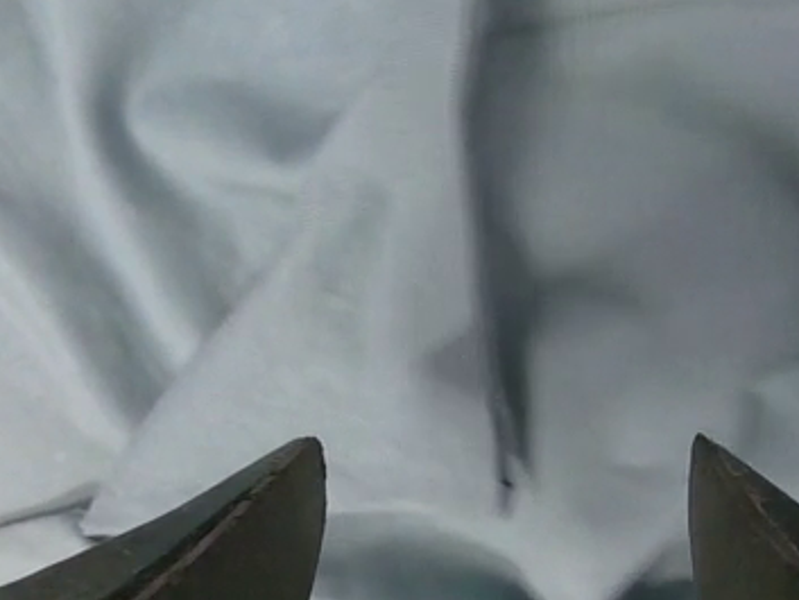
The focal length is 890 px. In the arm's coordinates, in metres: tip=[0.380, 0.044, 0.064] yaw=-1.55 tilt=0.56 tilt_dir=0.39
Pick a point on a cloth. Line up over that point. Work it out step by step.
Cloth: pixel (503, 152)
Going straight down, the gripper lands at: (557, 364)
Error right in the image ≈ -0.011 m
Error up in the image ≈ 0.045 m
Image right, in the arm's axes = (cos(yaw), sin(yaw)) = (cos(-1.55), sin(-1.55)) = (0.021, -1.000)
Image up, in the arm's axes = (-sin(yaw), cos(yaw)) = (1.000, 0.021)
Move = error right · image right + error up · image up = -0.011 · (0.021, -1.000) + 0.045 · (1.000, 0.021) = (0.045, 0.012) m
Target = tip + move = (0.380, 0.044) + (0.045, 0.012) = (0.425, 0.056) m
Length of the move = √(0.045² + 0.012²) = 0.047 m
Lined up to begin with (within 0.02 m)? 0.047 ≥ 0.02, so no
